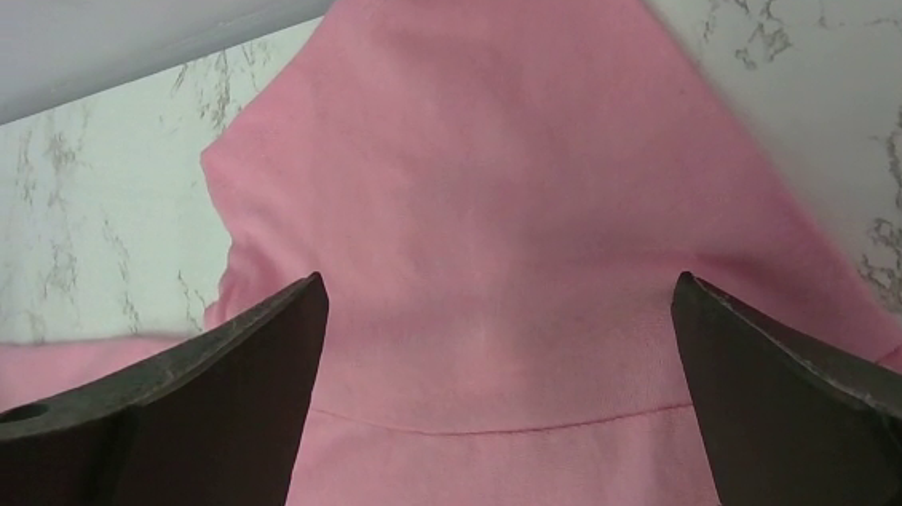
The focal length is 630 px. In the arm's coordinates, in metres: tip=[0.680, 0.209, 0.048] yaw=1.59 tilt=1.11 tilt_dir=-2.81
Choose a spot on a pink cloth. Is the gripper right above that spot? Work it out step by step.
Pink cloth: at (495, 154)
Where the gripper would land: (557, 295)
Offset right in the picture ≈ -0.019 m
Offset up in the picture ≈ 0.042 m
Picture right, in the arm's axes = (cos(yaw), sin(yaw)) = (cos(1.59), sin(1.59)) = (-0.019, 1.000)
Picture up, in the arm's axes = (-sin(yaw), cos(yaw)) = (-1.000, -0.019)
Move = offset right × picture right + offset up × picture up = -0.019 × (-0.019, 1.000) + 0.042 × (-1.000, -0.019) = (-0.042, -0.020) m
Goal = tip + move = (0.680, 0.209) + (-0.042, -0.020) = (0.638, 0.189) m
Length of the move = √((-0.042)² + (-0.020)²) = 0.047 m
Lined up (within 0.02 m)? 0.047 ≥ 0.02, so no
